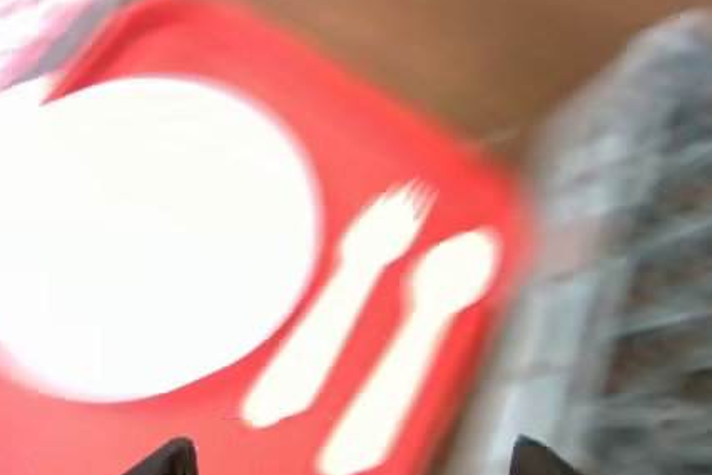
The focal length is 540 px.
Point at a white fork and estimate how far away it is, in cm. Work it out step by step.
Pixel: (335, 316)
Edge pixels: (261, 426), (412, 183)
Size in the image = √((412 - 261)² + (426 - 183)²) = 286 px
Real size ≈ 18.1 cm
Distance = focal length · real size / size in the image = 540 · 18.1 / 286 = 34.2 cm
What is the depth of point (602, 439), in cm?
32.8
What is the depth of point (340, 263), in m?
0.34
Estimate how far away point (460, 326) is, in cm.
33.4
